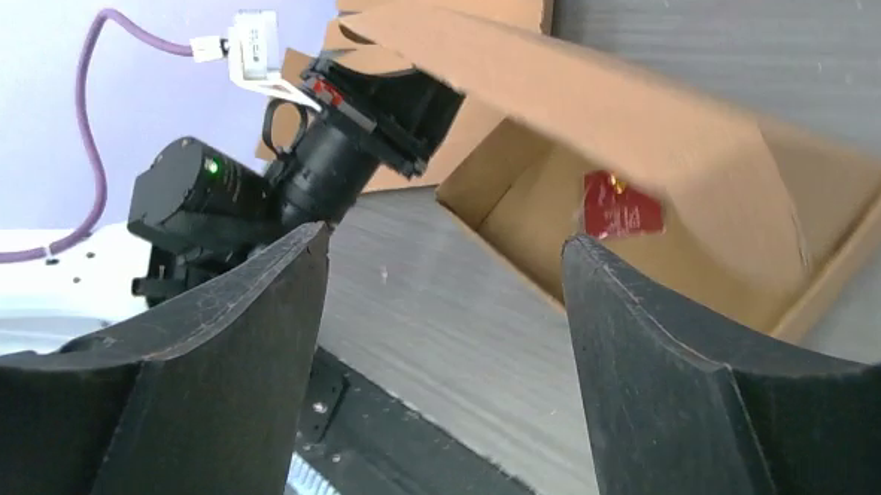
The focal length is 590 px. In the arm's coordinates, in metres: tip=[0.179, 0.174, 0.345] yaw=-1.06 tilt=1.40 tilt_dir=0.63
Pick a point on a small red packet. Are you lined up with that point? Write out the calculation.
Small red packet: pixel (619, 210)
Going straight down, the gripper lands at: (735, 386)
Offset right in the picture ≈ -0.055 m
Offset up in the picture ≈ 0.134 m
Picture right, in the arm's axes = (cos(yaw), sin(yaw)) = (cos(-1.06), sin(-1.06)) = (0.489, -0.872)
Picture up, in the arm's axes = (-sin(yaw), cos(yaw)) = (0.872, 0.489)
Move = offset right * picture right + offset up * picture up = -0.055 * (0.489, -0.872) + 0.134 * (0.872, 0.489) = (0.090, 0.113) m
New position = tip + move = (0.179, 0.174) + (0.090, 0.113) = (0.269, 0.287) m
Distance to move = sqrt(0.090^2 + 0.113^2) = 0.144 m
Lined up (within 0.02 m)? 0.144 >= 0.02, so no
